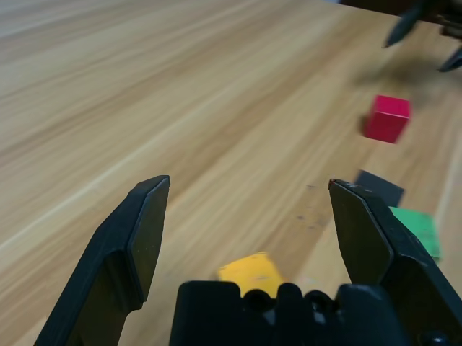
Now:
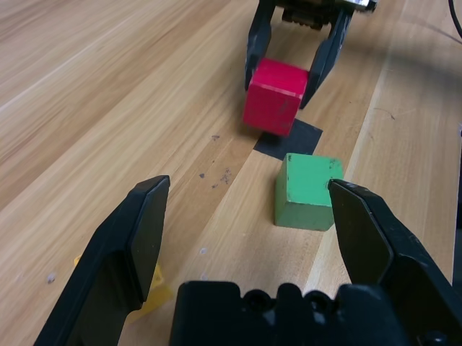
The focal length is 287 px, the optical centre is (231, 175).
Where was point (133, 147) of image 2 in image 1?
[241, 188]
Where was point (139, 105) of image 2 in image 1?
[245, 154]
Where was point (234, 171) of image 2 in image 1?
[327, 217]
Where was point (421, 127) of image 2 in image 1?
out of view
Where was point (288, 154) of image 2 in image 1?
hidden
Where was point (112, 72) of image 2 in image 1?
[222, 126]
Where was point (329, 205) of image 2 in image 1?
hidden
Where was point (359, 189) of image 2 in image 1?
on the gripper
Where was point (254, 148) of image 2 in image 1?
hidden
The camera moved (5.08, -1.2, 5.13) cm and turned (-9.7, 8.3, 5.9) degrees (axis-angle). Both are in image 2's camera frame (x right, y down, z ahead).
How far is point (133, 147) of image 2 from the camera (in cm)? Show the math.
Same point in image 1: (241, 188)
Lens distortion: small
Corrected for the turn = (241, 188) rotated by (9.7, -8.3, -5.9) degrees = (198, 140)
Parallax in x = 198 − 133 = 65 px
Pixels from centre = 198 − 231 = -33 px
Depth = (focal length × move right − pixels from centre × move ahead) ÷ parallax = (287 × 5.08 − (-33) × 5.13) ÷ 65 = (1457.96 − (-169.29)) ÷ 65 = 1627.25 ÷ 65 = 25.0 cm
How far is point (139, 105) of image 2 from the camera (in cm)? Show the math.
Same point in image 1: (245, 154)
Lens distortion: small
Corrected for the turn = (245, 154) rotated by (9.7, -8.3, -5.9) degrees = (198, 105)
Parallax in x = 198 − 139 = 59 px
Pixels from centre = 198 − 231 = -33 px
Depth = (focal length × move right − pixels from centre × move ahead) ÷ parallax = (287 × 5.08 − (-33) × 5.13) ÷ 59 = (1457.96 − (-169.29)) ÷ 59 = 1627.25 ÷ 59 = 27.6 cm
